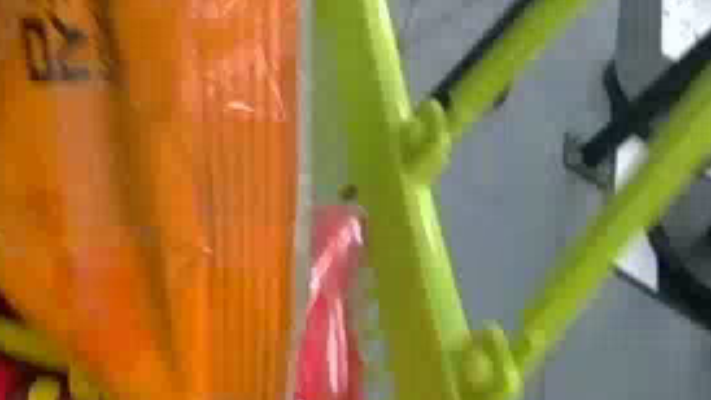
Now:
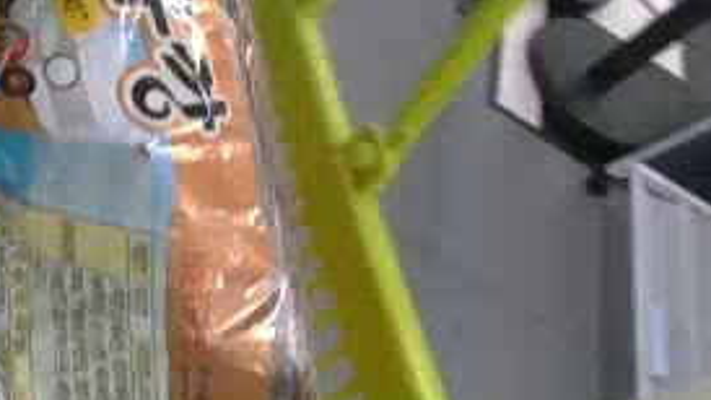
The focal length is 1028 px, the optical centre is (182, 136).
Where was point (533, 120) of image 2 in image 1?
[649, 282]
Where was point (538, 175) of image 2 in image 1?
[658, 343]
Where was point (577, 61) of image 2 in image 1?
[696, 219]
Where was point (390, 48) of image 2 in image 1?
[494, 204]
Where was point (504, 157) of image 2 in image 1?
[619, 323]
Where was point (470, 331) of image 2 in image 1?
out of view
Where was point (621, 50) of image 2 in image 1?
out of view
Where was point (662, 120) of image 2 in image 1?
out of view
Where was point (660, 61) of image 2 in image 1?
out of view
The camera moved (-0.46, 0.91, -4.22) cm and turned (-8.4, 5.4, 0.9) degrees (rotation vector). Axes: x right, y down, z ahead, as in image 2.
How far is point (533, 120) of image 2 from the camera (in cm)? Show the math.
In image 1: (649, 282)
Lens distortion: small
Corrected for the turn = (649, 282) rotated by (8.4, -5.4, -0.9) degrees = (534, 121)
Shift in x = 534 − 533 = 1 px, too small to triangulate
Estimated depth ≈ 195.7 cm
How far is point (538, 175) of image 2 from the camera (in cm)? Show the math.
In image 1: (658, 343)
Lens distortion: small
Corrected for the turn = (658, 343) rotated by (8.4, -5.4, -0.9) degrees = (540, 178)
Shift in y = 178 − 175 = 3 px, too small to triangulate
Estimated depth ≈ 188.8 cm
